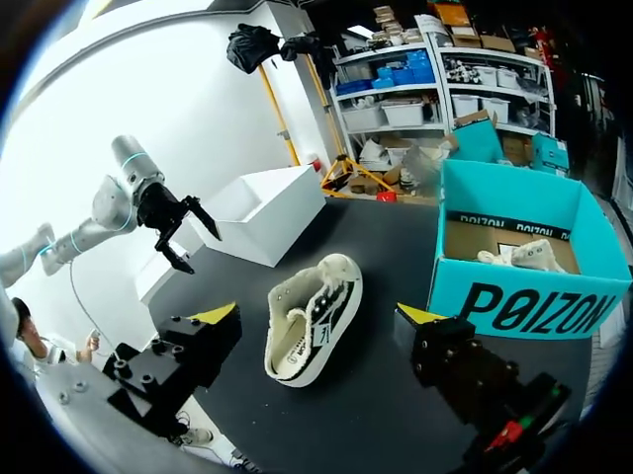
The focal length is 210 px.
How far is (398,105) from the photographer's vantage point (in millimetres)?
1664

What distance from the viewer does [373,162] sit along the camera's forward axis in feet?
7.684

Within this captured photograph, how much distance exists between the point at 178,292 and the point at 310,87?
2.137m

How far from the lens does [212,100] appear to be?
4.265ft

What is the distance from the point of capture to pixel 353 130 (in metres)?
2.190

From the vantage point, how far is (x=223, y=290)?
49.2 centimetres

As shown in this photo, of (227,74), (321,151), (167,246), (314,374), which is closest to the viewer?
(314,374)

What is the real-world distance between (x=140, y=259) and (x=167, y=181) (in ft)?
2.073

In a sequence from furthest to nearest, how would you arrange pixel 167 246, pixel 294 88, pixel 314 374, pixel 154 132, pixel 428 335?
pixel 294 88 → pixel 154 132 → pixel 167 246 → pixel 314 374 → pixel 428 335

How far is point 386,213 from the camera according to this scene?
1.774 ft

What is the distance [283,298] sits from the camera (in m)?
0.310

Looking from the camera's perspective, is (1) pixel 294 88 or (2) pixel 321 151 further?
(2) pixel 321 151

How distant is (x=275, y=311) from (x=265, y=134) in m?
1.864

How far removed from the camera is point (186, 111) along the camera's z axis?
1.177 meters

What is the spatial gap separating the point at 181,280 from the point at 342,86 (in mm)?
2316

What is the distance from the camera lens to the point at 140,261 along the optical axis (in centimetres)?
113.6

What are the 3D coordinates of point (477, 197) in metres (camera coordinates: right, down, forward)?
(0.347, -0.084, 0.353)

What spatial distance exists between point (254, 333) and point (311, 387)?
16.4cm

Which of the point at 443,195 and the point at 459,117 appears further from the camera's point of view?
the point at 459,117

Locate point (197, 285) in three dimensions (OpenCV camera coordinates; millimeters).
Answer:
(-369, 154, 542)

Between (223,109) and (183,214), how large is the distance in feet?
5.172

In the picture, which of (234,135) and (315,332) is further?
(234,135)

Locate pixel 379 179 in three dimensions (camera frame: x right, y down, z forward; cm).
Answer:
(62.3, -57.7, 203.2)
